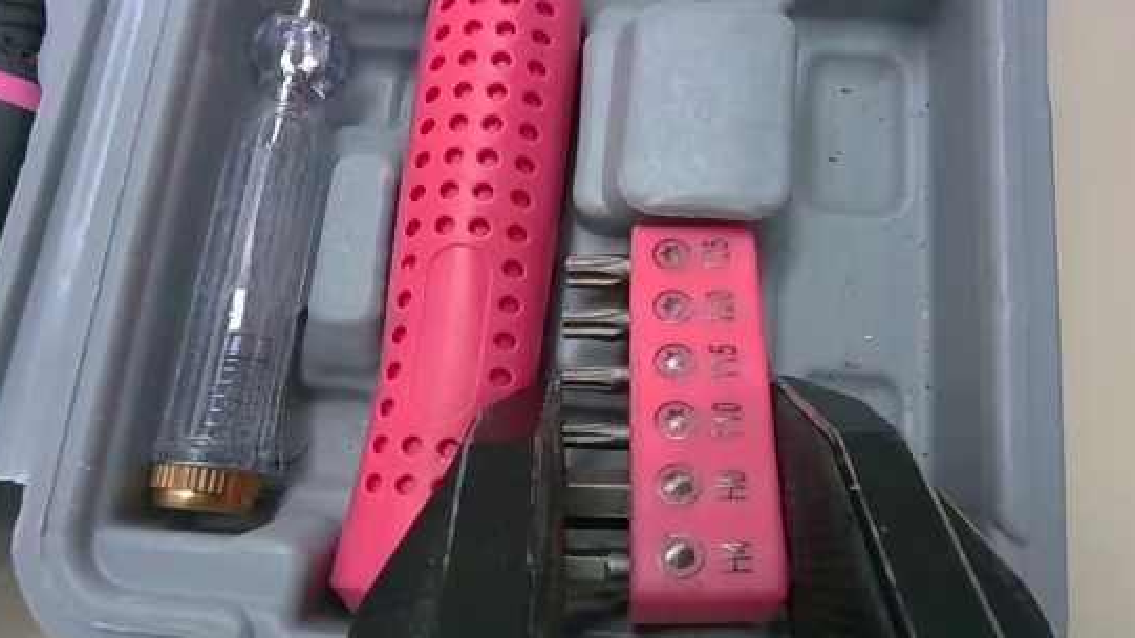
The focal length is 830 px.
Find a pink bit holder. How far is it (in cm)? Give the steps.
Pixel: (710, 376)
Edges: (708, 223), (708, 624)
Size in the image = 624 − 223 = 401 px
Physical size ≈ 4.7 cm
Distance from the camera = focal length × physical size / size in the image = 830 × 4.7 / 401 = 9.7 cm
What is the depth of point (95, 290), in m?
0.102
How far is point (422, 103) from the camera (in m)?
0.107
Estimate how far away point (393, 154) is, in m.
0.114
